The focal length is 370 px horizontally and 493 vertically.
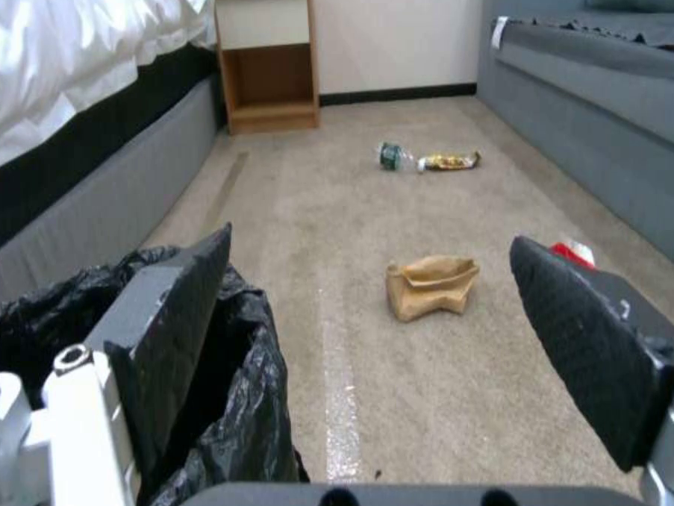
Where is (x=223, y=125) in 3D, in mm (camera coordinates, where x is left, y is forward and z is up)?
(524, 1692, 446)

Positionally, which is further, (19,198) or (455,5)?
(455,5)

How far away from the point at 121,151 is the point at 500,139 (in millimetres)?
1265

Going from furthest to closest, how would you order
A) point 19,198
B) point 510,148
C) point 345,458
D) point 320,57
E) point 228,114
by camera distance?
point 320,57
point 228,114
point 510,148
point 19,198
point 345,458

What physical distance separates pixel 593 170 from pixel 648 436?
3.706 feet

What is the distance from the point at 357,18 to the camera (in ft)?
5.76

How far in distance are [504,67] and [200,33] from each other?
1226 mm

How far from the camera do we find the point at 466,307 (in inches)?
28.09

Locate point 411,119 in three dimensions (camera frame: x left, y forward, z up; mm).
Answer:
(-341, 1643, 457)

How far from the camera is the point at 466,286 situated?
702 millimetres

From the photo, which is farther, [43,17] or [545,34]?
[545,34]

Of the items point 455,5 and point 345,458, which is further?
point 455,5

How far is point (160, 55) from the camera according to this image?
1142mm

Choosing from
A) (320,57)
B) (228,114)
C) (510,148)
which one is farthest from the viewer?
(320,57)

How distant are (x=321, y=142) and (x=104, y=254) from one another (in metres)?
0.88

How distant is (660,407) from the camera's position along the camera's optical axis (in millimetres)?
77

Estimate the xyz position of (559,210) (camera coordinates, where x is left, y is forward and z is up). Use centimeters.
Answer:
(-59.9, 96.3, 8.5)

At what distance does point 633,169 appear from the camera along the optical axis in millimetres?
840

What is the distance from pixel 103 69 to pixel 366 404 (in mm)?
723

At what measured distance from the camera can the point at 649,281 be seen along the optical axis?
732 mm

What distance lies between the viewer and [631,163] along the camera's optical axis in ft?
2.77

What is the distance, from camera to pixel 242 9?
1.43 m

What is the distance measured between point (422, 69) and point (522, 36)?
60.9 centimetres
